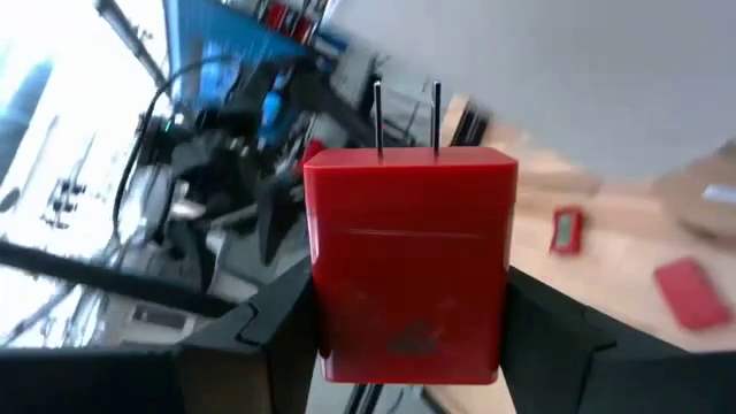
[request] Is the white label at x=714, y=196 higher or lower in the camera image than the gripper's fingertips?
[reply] higher
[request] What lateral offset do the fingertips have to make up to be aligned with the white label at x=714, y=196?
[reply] 12.1 inches right
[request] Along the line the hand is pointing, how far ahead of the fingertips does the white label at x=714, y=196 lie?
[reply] about 9.0 inches
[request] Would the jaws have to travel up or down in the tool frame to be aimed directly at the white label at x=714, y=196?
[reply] down
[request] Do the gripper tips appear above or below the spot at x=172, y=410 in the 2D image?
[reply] above
